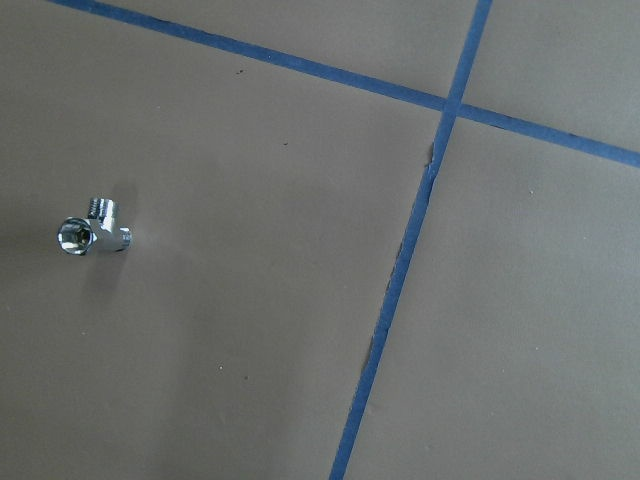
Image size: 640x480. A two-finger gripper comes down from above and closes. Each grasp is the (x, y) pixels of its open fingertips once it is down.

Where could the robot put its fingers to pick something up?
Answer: [[63, 207], [145, 250]]

